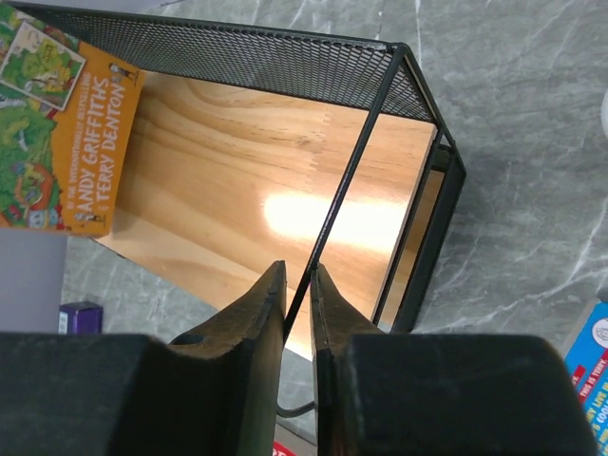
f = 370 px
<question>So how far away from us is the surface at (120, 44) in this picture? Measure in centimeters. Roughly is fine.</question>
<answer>23 cm</answer>
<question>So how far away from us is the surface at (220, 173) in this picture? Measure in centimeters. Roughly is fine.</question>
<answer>26 cm</answer>
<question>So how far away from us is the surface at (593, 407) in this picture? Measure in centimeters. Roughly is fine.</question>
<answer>28 cm</answer>
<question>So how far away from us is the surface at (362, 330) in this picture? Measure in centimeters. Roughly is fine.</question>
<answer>8 cm</answer>
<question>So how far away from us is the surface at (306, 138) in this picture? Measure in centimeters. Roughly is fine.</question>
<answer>23 cm</answer>
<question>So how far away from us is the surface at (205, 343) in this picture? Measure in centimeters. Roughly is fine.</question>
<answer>7 cm</answer>
